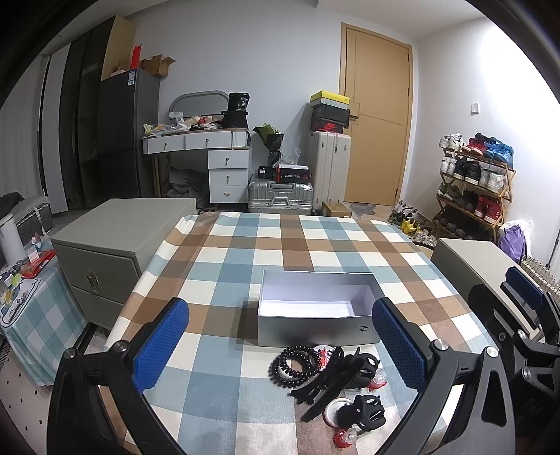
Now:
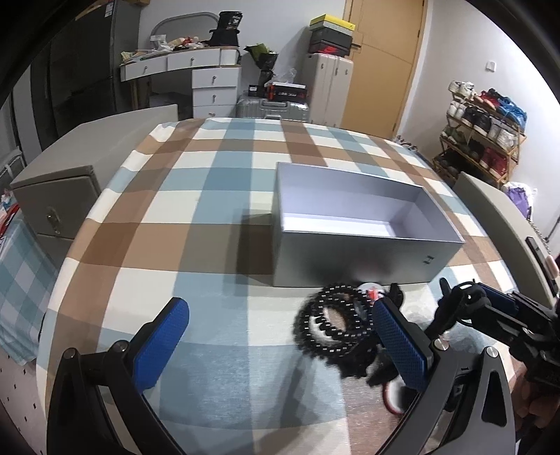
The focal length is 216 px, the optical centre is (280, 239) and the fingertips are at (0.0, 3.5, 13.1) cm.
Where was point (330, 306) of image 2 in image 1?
[293, 358]
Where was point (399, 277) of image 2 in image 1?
[345, 340]
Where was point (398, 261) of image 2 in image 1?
[342, 331]
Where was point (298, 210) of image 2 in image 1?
[281, 298]
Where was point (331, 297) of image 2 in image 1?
[292, 353]
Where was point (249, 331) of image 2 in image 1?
[241, 369]
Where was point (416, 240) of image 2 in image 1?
[354, 317]
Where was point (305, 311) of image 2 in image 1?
[276, 360]
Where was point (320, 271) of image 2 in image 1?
[288, 338]
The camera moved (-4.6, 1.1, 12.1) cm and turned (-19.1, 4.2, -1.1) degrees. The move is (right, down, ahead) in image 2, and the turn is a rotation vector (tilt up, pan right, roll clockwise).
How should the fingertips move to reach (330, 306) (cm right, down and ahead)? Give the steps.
Match in image 1: (293, 358)
Lens distortion: significant, but it mostly cancels in the depth
Corrected for the turn = (293, 358) rotated by (19.1, -4.2, 1.1) degrees = (275, 276)
Parallax in x = 275 - 330 = -55 px
Pixels from centre = 275 - 280 = -5 px
Depth = (focal length * move right - pixels from centre * move ahead) / parallax = (216 * (-4.6) - (-5) * 12.1) / (-55) = (-993.6 - (-60.5)) / (-55) = -933.1 / (-55) = 17.0 cm
Right of the camera ≈ 4.2 cm
Down from the camera ≈ 5.5 cm
From the fingertips = (right, down, depth) - fingertips = (4.2, 5.5, 17.0) - (0.0, 3.5, 13.1) = (4.2, 2.0, 3.9) cm
Is that point where the fingertips would close? no
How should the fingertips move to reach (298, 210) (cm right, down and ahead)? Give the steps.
Match in image 1: (281, 298)
Lens distortion: small
Corrected for the turn = (281, 298) rotated by (19.1, -4.2, 1.1) degrees = (265, 224)
Parallax in x = 265 - 298 = -33 px
Pixels from centre = 265 - 280 = -15 px
Depth = (focal length * move right - pixels from centre * move ahead) / parallax = (216 * (-4.6) - (-15) * 12.1) / (-33) = (-993.6 - (-181.5)) / (-33) = -812.1 / (-33) = 24.6 cm
Right of the camera = (x - centre x) * depth / focal length = (298 - 280) * 24.6 / 216 = 2.1 cm
Down from the camera = (y - centre y) * depth / focal length = (210 - 239) * 24.6 / 216 = -3.3 cm
From the fingertips = (right, down, depth) - fingertips = (2.1, -3.3, 24.6) - (0.0, 3.5, 13.1) = (2.1, -6.8, 11.5) cm
Is that point where the fingertips would close? no
